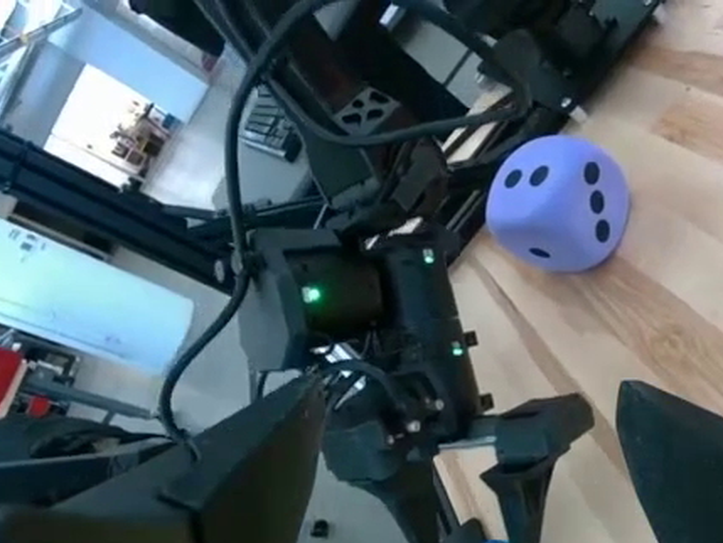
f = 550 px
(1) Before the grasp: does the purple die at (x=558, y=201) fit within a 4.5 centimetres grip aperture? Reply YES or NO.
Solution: NO.
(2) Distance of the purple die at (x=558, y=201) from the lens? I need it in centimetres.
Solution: Roughly 38.5 centimetres.
